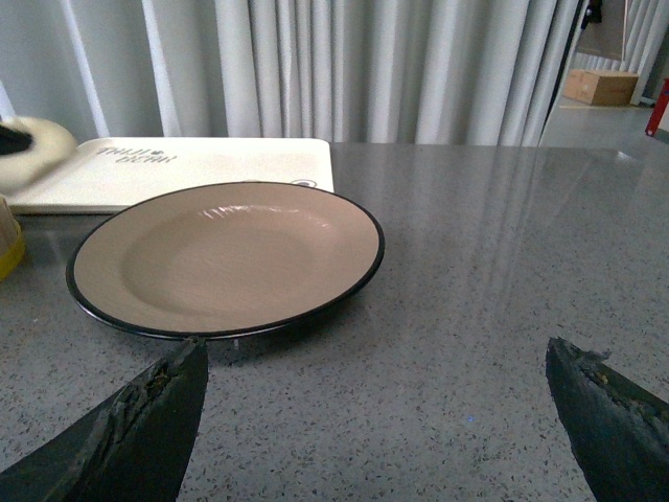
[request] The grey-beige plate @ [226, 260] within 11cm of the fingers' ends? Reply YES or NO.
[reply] NO.
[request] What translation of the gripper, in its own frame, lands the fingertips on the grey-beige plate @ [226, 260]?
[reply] 9.8cm to the left, 10.4cm down, 21.7cm forward.
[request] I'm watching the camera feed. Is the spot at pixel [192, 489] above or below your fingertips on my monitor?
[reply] Below.
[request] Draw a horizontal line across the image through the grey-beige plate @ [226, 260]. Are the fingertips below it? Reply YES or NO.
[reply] YES.
